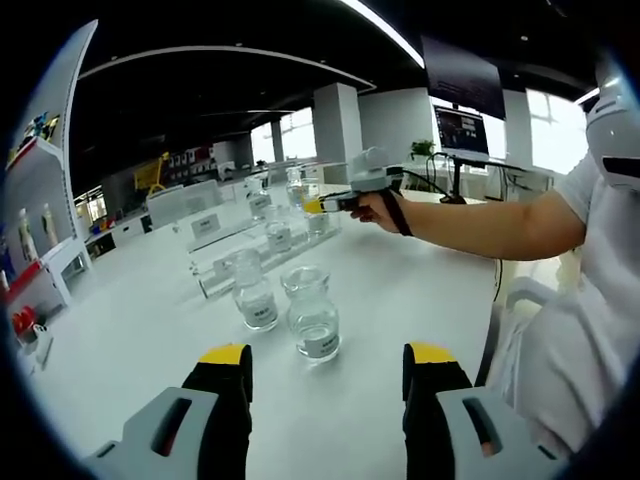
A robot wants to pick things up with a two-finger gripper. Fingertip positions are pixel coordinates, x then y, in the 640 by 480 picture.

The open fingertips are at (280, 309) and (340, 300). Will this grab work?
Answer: Yes

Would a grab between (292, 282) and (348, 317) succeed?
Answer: Yes

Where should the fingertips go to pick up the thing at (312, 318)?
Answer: [[274, 311], [345, 298]]

